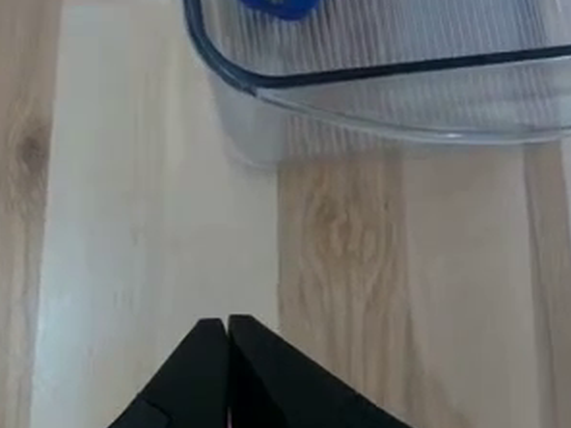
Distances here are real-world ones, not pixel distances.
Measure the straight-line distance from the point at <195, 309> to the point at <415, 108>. Roughly 0.113m in a straight line.
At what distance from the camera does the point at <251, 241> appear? It's about 0.233m away.
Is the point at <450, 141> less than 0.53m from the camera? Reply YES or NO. YES.
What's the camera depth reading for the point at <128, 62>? 0.243m or so.
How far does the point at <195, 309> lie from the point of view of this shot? 0.224m from the camera.
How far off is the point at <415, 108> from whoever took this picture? The camera is 0.252m from the point at <415, 108>.
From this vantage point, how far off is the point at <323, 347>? It's roughly 0.227m from the lens.
